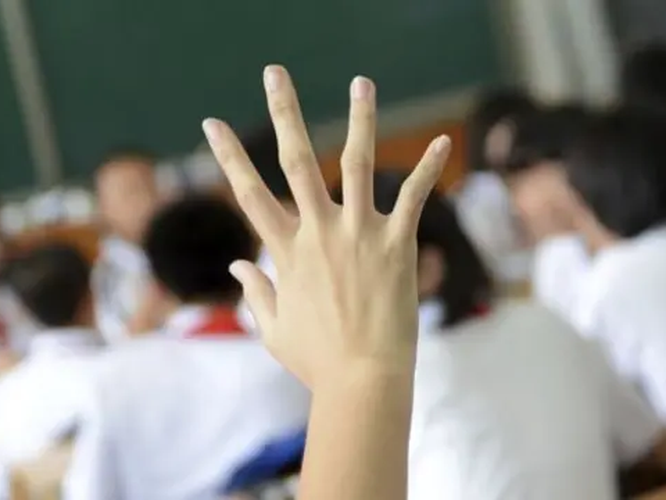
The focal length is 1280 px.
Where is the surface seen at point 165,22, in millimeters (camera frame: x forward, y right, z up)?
(4036, -528, 717)

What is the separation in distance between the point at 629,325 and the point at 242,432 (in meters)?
0.62

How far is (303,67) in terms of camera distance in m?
4.32

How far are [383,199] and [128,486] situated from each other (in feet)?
2.01

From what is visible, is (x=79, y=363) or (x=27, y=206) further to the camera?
(x=27, y=206)

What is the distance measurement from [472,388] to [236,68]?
2768 mm

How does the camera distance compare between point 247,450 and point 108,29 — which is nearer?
point 247,450

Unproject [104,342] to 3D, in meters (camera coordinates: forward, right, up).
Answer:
(2.52, -0.45, -0.18)

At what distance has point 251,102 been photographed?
4161 millimetres

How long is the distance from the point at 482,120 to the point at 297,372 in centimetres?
262

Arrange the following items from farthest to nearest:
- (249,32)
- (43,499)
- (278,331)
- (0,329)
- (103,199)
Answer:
1. (249,32)
2. (103,199)
3. (0,329)
4. (43,499)
5. (278,331)

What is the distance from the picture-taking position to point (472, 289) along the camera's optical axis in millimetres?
1763

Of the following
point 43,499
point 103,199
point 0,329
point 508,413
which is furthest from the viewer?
point 103,199

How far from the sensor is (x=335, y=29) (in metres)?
4.33

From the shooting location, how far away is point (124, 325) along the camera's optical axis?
3138 mm

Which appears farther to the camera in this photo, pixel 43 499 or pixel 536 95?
pixel 536 95

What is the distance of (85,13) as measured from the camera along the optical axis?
13.0 ft

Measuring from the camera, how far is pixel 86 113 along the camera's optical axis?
3962 mm

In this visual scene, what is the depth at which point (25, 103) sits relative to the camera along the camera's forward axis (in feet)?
12.7

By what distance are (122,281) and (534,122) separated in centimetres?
115

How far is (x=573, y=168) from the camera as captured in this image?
7.19 ft

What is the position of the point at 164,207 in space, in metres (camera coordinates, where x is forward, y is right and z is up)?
(2.41, -0.32, 0.08)

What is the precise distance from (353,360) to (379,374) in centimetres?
2
